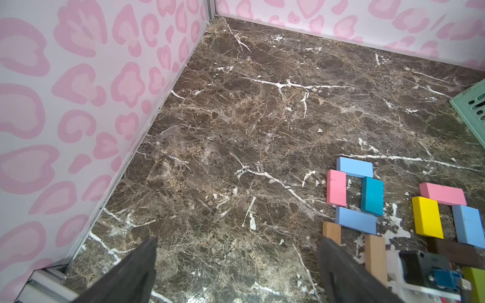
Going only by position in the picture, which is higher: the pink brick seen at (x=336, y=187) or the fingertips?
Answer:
the pink brick seen at (x=336, y=187)
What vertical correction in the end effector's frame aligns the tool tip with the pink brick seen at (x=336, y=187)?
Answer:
down by 11.0 cm
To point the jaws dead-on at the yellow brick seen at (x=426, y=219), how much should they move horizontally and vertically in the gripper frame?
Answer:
right by 32.7 cm, down by 14.1 cm
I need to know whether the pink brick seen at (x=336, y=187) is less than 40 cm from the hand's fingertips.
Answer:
yes
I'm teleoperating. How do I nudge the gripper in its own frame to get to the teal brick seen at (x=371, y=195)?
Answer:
right by 24.6 cm, down by 11.8 cm, forward by 17.8 cm
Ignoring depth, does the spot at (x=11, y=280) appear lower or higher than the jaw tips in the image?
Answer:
lower
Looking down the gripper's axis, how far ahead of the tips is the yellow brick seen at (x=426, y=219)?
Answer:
14.7 cm
